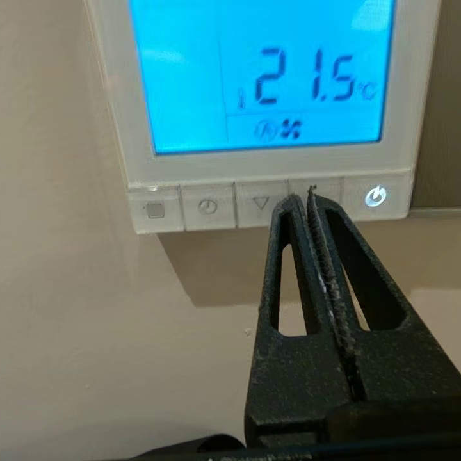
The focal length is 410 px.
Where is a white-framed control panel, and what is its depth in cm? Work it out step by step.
Pixel: (417, 97)
Edge pixels: (113, 117), (422, 117)
Size in the image = 422 − 113 = 309 px
Physical size ≈ 8.2 cm
Depth = focal length × physical size ÷ size in the image = 410 × 8.2 ÷ 309 = 10.9 cm
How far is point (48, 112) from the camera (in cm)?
12.4
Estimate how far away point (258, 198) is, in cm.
12.0
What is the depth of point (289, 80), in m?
0.104
